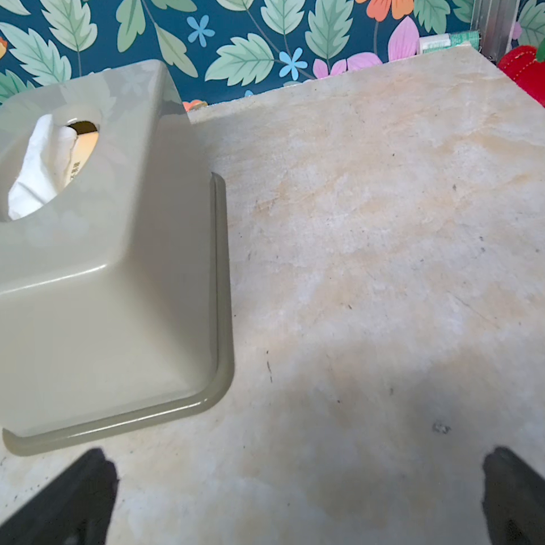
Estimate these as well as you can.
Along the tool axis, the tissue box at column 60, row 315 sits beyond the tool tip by 6 cm.
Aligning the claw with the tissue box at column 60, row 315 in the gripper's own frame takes 8 cm to the left and 0 cm up.
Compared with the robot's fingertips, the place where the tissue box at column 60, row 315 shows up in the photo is higher.
